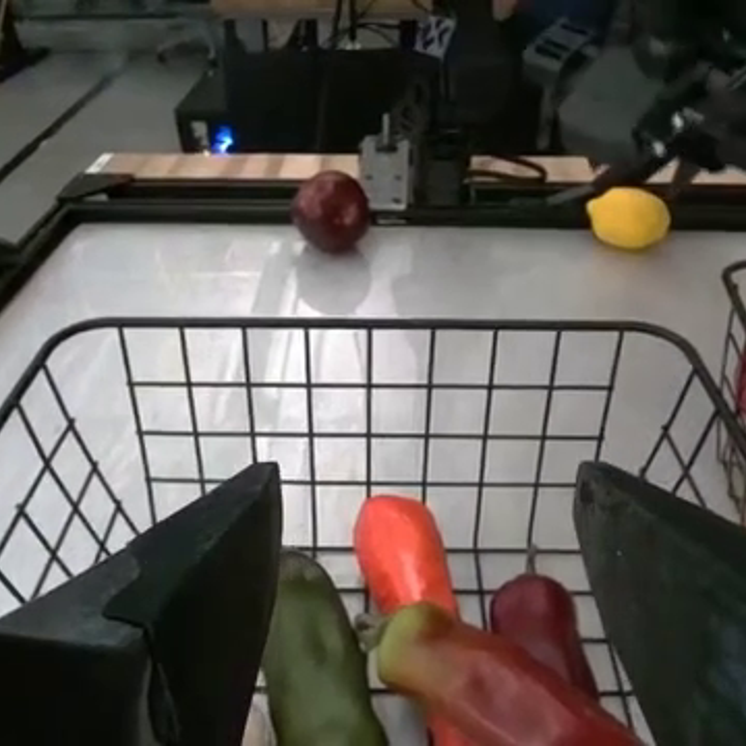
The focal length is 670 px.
Q1. How far must you still advance to be level with the cucumber at x=322, y=711? Reply in plain English.
A1. Something like 10 centimetres.

Q2. Vertical offset of the cucumber at x=322, y=711 w.r.t. gripper axis, tool frame. Reply in plain English.
A2. Offset is 15 centimetres down.

Q3. For alignment with the cucumber at x=322, y=711, would you move the gripper left or right? Reply in plain English.
A3. Left, judging by the image.

Q4. How far should I advance the hand so its fingertips are level with the carrot at x=394, y=535? Reply in plain English.
A4. 17 centimetres along the approach axis.

Q5. With a tolerance of 5 centimetres, is the gripper pointed at the carrot at x=394, y=535? Reply YES or NO.
A5. NO.

